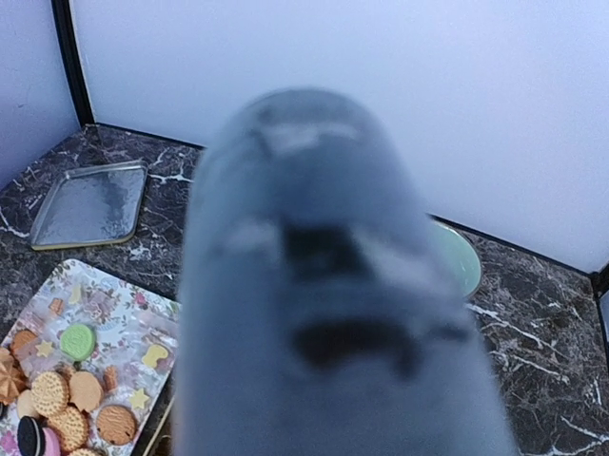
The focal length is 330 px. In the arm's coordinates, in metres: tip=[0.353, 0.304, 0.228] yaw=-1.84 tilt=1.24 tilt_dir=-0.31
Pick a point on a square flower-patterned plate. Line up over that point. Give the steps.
Square flower-patterned plate: pixel (131, 320)
Where the gripper would land: (274, 455)
Gap right in the image ≈ -0.166 m
Gap up in the image ≈ 0.128 m
Image right, in the arm's axes = (cos(yaw), sin(yaw)) = (cos(-1.84), sin(-1.84)) = (-0.266, -0.964)
Image up, in the arm's axes = (-sin(yaw), cos(yaw)) = (0.964, -0.266)
Move = gap right × image right + gap up × image up = -0.166 × (-0.266, -0.964) + 0.128 × (0.964, -0.266) = (0.168, 0.126) m
New position = tip + move = (0.353, 0.304) + (0.168, 0.126) = (0.521, 0.430) m
Length of the move = √(0.168² + 0.126²) = 0.210 m
Lined up before moving (within 0.02 m)? 0.210 ≥ 0.02, so no
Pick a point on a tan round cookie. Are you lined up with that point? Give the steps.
Tan round cookie: pixel (117, 427)
Where the gripper would land: (274, 455)
Gap right in the image ≈ -0.150 m
Gap up in the image ≈ 0.006 m
Image right, in the arm's axes = (cos(yaw), sin(yaw)) = (cos(-1.84), sin(-1.84)) = (-0.266, -0.964)
Image up, in the arm's axes = (-sin(yaw), cos(yaw)) = (0.964, -0.266)
Move = gap right × image right + gap up × image up = -0.150 × (-0.266, -0.964) + 0.006 × (0.964, -0.266) = (0.046, 0.143) m
New position = tip + move = (0.353, 0.304) + (0.046, 0.143) = (0.399, 0.447) m
Length of the move = √(0.046² + 0.143²) = 0.150 m
Lined up (within 0.02 m)? 0.150 ≥ 0.02, so no
